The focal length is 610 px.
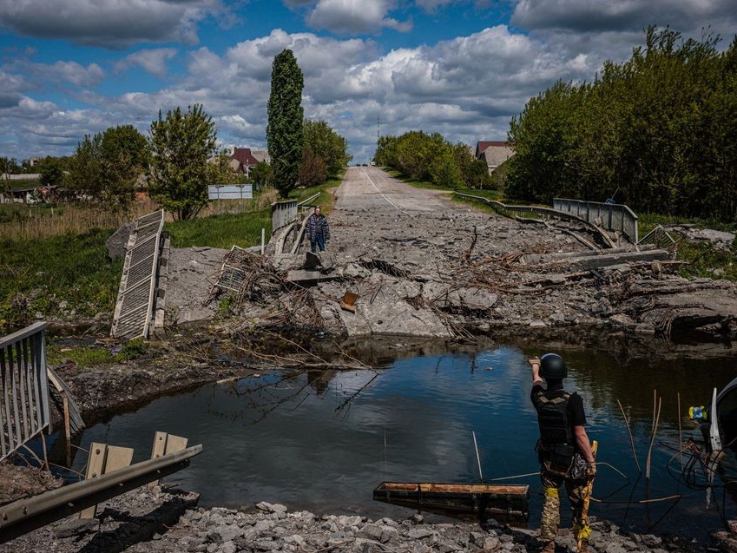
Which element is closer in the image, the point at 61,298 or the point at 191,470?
the point at 191,470

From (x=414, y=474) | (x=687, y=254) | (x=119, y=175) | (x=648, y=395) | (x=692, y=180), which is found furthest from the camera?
(x=119, y=175)

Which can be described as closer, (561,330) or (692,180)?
(561,330)

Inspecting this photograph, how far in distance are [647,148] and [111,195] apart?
27.4 metres

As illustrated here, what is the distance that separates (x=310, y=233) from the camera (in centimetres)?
1988

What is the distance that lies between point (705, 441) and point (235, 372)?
27.5 ft

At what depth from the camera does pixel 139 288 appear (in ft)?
54.6

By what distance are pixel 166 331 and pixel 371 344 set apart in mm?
5181

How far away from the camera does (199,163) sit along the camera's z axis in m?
30.1

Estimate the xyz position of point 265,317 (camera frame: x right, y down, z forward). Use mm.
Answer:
(-2739, 1080, 16174)

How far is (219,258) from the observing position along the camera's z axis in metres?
19.3

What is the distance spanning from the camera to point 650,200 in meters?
30.0

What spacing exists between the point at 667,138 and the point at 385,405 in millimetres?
23330

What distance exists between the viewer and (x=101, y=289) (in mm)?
18424

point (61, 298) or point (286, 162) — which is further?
point (286, 162)

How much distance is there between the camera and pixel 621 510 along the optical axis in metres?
7.11

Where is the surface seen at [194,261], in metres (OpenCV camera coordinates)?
(-5.38, -0.46, 18.88)

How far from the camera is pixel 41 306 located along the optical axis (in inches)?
686

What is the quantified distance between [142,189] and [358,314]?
2094cm

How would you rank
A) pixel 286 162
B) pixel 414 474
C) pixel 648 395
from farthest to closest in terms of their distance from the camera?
pixel 286 162 → pixel 648 395 → pixel 414 474

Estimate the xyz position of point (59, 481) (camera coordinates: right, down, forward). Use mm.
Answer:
(-3772, 2500, 7394)

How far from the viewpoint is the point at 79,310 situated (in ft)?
57.2

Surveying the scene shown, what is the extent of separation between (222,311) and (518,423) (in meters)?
9.48
